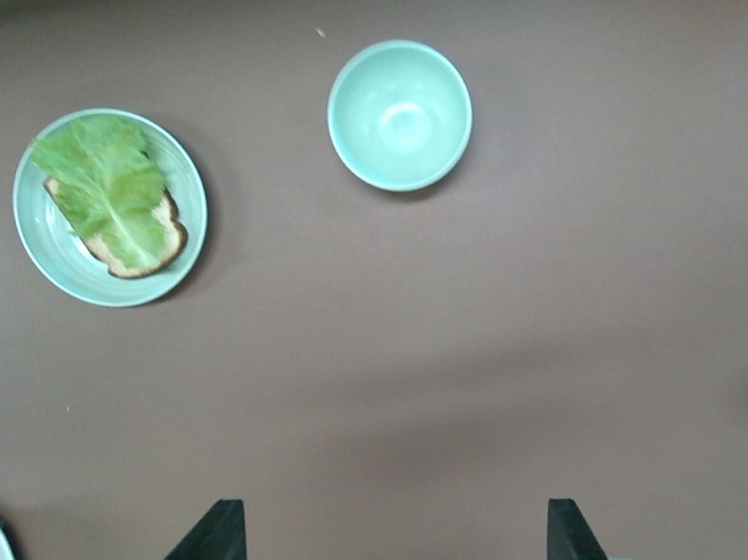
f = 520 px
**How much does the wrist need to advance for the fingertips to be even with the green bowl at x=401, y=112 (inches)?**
Roughly 14.9 inches

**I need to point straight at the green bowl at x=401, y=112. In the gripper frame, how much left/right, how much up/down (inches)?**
Left: 0.8 inches; up: 9.3 inches

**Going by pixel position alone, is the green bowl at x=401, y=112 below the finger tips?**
No

